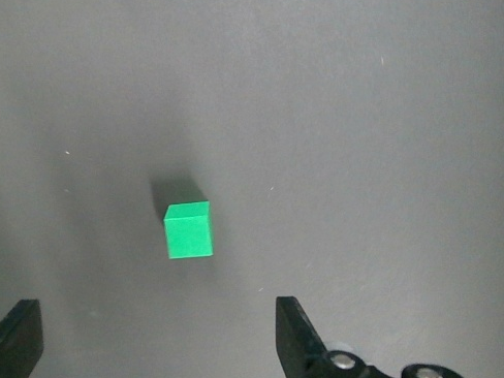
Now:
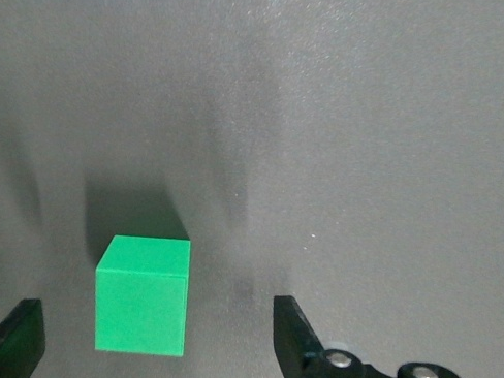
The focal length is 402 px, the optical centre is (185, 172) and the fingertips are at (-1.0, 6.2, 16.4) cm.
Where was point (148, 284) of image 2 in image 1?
[189, 222]
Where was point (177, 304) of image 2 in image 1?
[205, 229]
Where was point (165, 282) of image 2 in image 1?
[198, 220]
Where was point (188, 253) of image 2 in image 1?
[208, 207]
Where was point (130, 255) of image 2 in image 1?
[179, 211]
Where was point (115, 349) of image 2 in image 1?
[178, 257]
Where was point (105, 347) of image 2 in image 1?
[174, 256]
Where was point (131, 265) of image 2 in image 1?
[180, 215]
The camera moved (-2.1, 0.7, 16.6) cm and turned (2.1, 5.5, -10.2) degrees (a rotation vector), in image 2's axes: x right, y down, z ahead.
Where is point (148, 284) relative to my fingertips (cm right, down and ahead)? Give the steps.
In image 1: (189, 222)
Lens distortion: small
Without the rotation = (189, 222) rotated by (-2.1, -5.5, 10.2) degrees = (140, 234)
Shift in y = 234 - 284 = -50 px
Pixels from centre = 234 - 172 = 62 px
Depth = (focal length * move down - pixels from centre * move ahead) / shift = (402 * 0.7 - 62 * 16.6) / (-50) = (281.4 - 1029.2) / (-50) = -747.8 / (-50) = 15.0 cm
Right of the camera = (x - centre x) * depth / focal length = (148 - 185) * 15.0 / 402 = -1.4 cm
Down from the camera = (y - centre y) * depth / focal length = (284 - 172) * 15.0 / 402 = 4.2 cm
From the fingertips = (right, down, depth) - fingertips = (-1.4, 4.2, 15.0) - (-1.0, 6.2, 16.4) = (-0.4, -2.0, -1.4) cm
Between the fingers? no
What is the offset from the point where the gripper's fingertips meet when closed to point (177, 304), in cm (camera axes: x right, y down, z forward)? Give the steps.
In image 1: (205, 229)
Lens distortion: small
Without the rotation = (205, 229) rotated by (-2.1, -5.5, 10.2) degrees = (155, 243)
Shift in y = 243 - 304 = -61 px
Pixels from centre = 243 - 172 = 71 px
Depth = (focal length * move down - pixels from centre * move ahead) / shift = (402 * 0.7 - 71 * 16.6) / (-61) = (281.4 - 1178.6) / (-61) = -897.2 / (-61) = 14.7 cm
Right of the camera = (x - centre x) * depth / focal length = (177 - 185) * 14.7 / 402 = -0.3 cm
Down from the camera = (y - centre y) * depth / focal length = (304 - 172) * 14.7 / 402 = 4.8 cm
From the fingertips = (right, down, depth) - fingertips = (-0.3, 4.8, 14.7) - (-1.0, 6.2, 16.4) = (0.7, -1.4, -1.7) cm
Between the fingers? maybe
